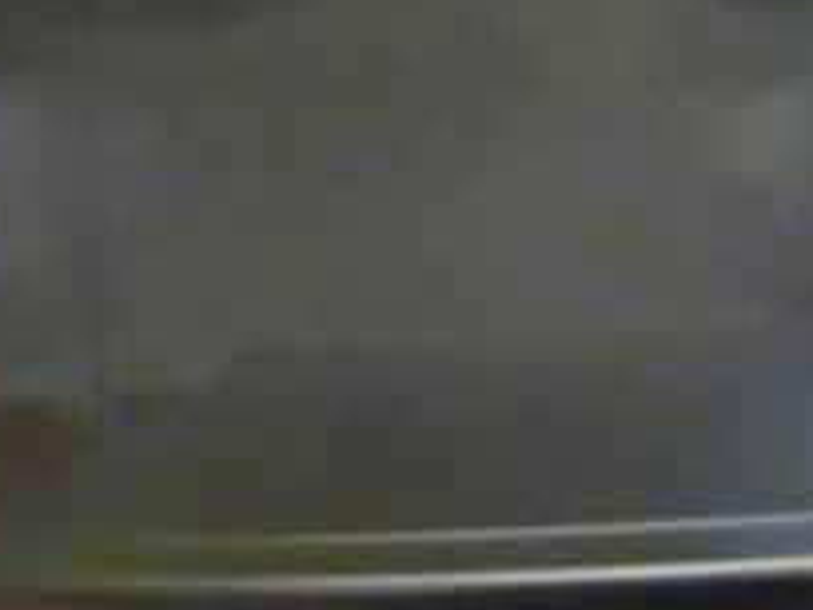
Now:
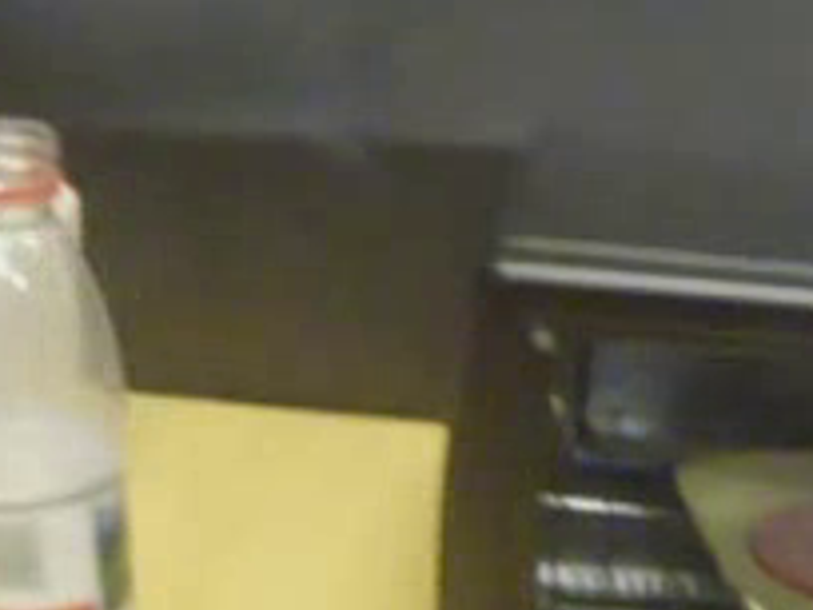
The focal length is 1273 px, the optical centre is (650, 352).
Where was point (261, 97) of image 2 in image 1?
[2, 343]
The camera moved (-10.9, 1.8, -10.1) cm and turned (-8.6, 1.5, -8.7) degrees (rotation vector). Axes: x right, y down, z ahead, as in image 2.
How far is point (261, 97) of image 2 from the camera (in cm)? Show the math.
Same point in image 1: (2, 343)
Lens distortion: too large to triangulate
Depth by eye ≈ 63.8 cm
